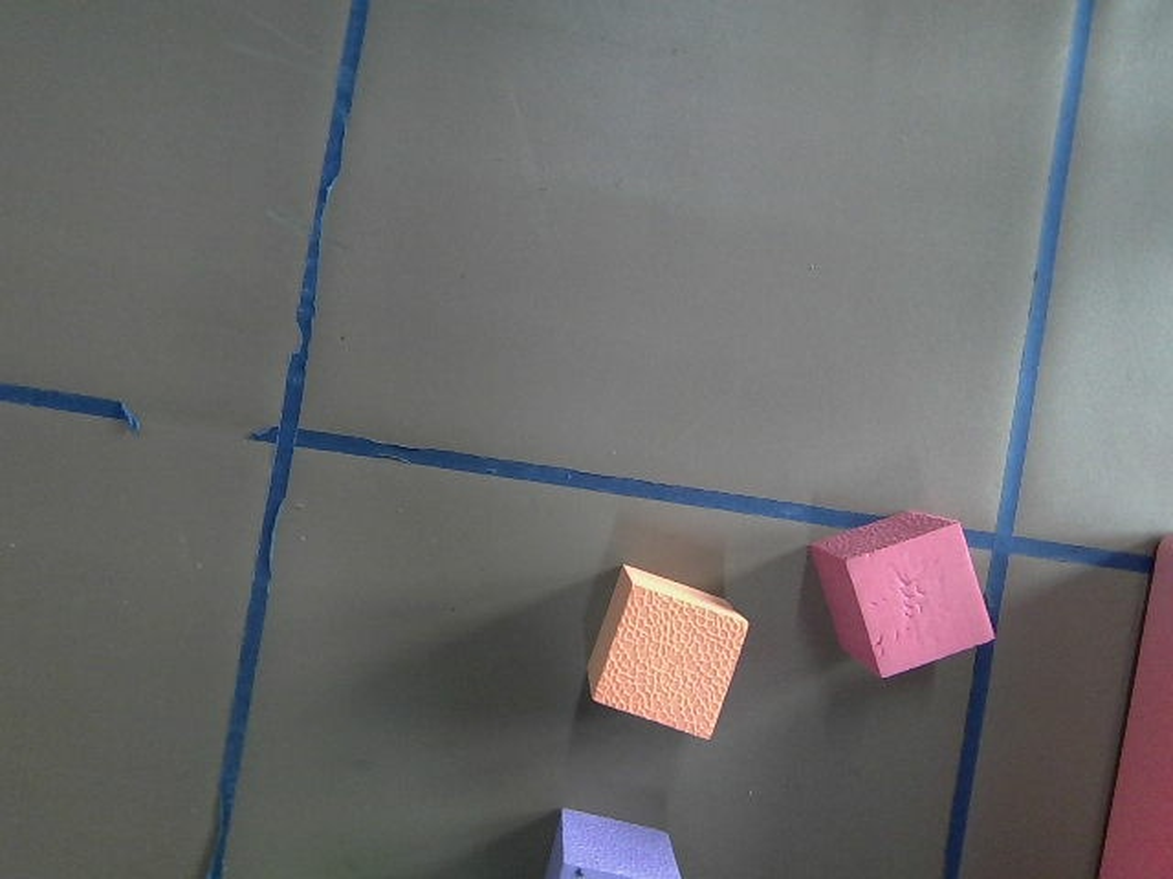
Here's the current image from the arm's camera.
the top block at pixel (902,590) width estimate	7.3 centimetres.
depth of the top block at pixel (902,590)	41.2 centimetres.
